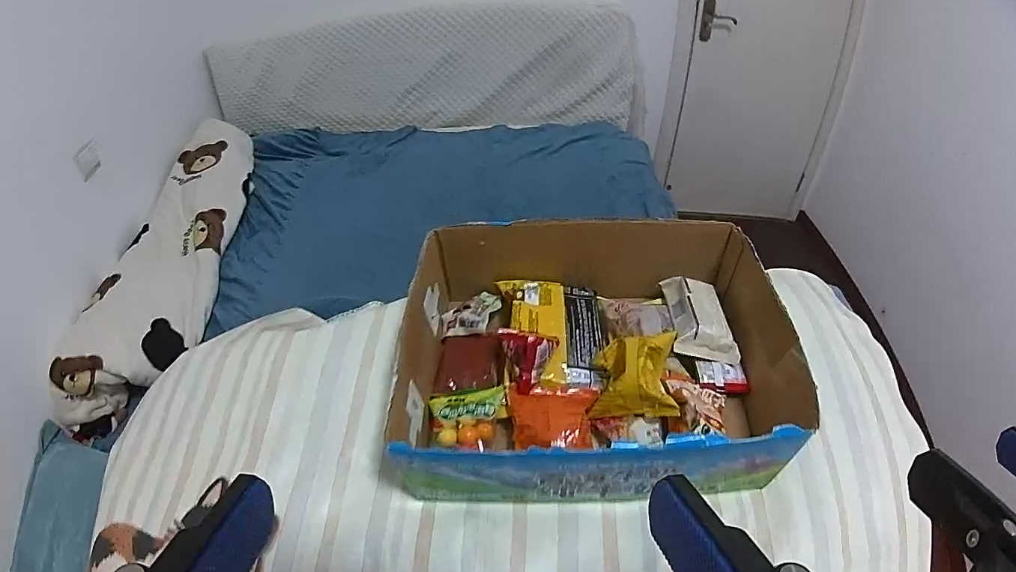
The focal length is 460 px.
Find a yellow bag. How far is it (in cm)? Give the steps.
Location: (632, 378)
Endpoints: (629, 336), (634, 417)
Span in the image = √((634 - 629)² + (417 - 336)²) = 81 px
Real span ≈ 6.9 cm
Distance from the camera = focal length · real span / span in the image = 460 · 6.9 / 81 = 39.2 cm
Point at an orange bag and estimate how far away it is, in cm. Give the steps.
Location: (550, 419)
Endpoints: (512, 419), (588, 418)
Span in the image = √((588 - 512)² + (419 - 418)²) = 76 px
Real span ≈ 6.5 cm
Distance from the camera = focal length · real span / span in the image = 460 · 6.5 / 76 = 39.3 cm
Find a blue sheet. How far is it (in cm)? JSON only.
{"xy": [426, 187], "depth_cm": 124.6}
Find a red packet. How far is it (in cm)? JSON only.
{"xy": [467, 363], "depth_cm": 45.6}
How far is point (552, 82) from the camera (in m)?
1.365
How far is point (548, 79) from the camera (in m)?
1.358
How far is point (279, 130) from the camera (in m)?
1.455
